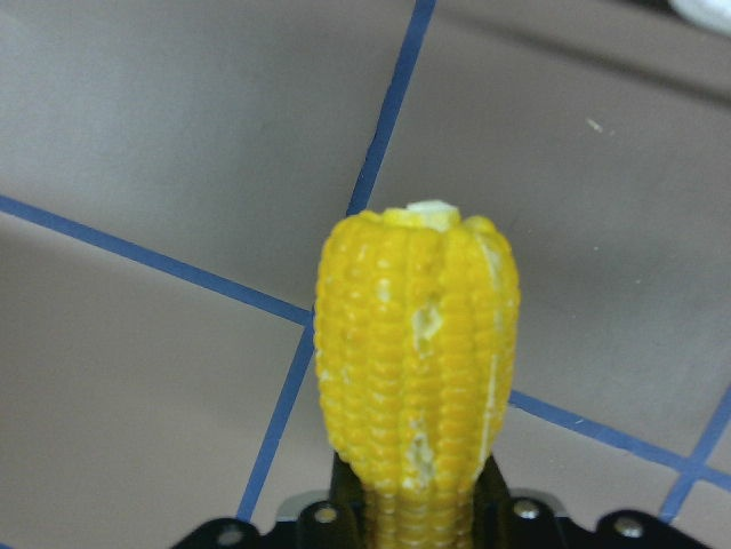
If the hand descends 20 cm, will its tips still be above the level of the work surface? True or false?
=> false
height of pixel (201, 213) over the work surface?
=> Its height is 0.0 cm.
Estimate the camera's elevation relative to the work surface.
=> It's 31.5 cm up.
